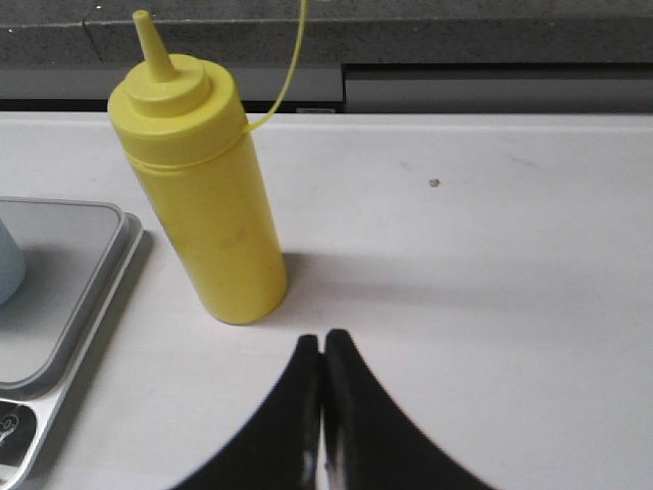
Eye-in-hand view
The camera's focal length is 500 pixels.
**Could you tell me how far to the left or right the bottle near 209,185 is from the fingers? [centimeters] Roughly is fine. Return JSON. Positive means left.**
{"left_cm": 6}

**How far is the bottle near 209,185 from me, looking through this camera? [centimeters] Roughly is fine. Return JSON.**
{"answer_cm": 24}

